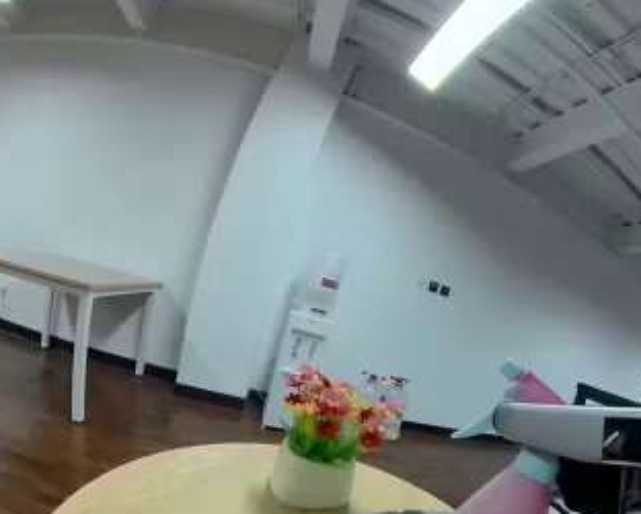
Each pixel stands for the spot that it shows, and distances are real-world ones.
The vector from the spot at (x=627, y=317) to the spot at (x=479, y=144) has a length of 3.01 m.
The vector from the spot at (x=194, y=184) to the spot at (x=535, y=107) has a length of 2.99 m.
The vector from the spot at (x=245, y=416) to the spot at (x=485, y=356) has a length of 2.25 m.
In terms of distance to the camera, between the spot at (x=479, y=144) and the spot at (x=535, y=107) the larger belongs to the spot at (x=479, y=144).
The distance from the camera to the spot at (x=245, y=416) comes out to 2.16 m.
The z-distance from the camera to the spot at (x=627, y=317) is 2.79 m.
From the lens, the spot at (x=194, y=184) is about 2.62 m away.
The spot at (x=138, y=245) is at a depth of 2.54 m.
